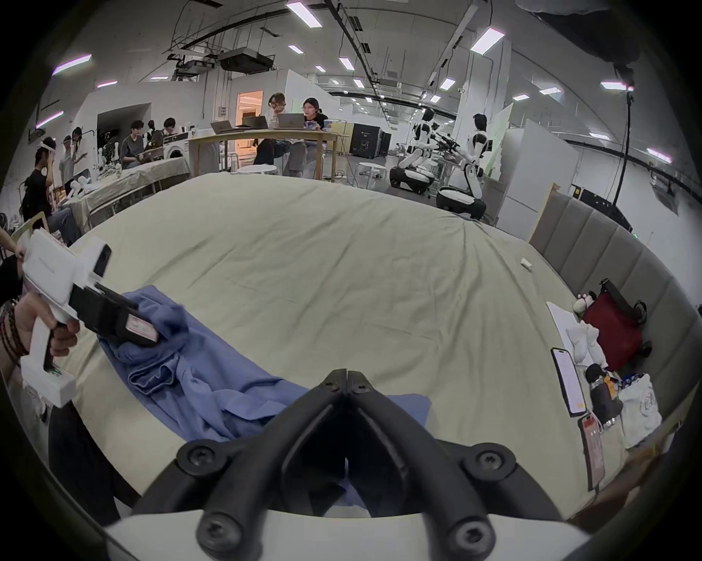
Question: How far away does the spot at (256, 110) sit from the point where this was shot?
Options: 293.2 cm | 505.4 cm
Answer: 505.4 cm

Question: How far away does the spot at (480, 124) sit from the point where this was shot?
Options: 92.9 cm | 132.3 cm | 188.5 cm
Answer: 188.5 cm

Question: How far away does the spot at (297, 245) sit from the point where this was shot?
Options: 6.2 cm | 12.0 cm | 23.0 cm | 44.1 cm
Answer: 44.1 cm

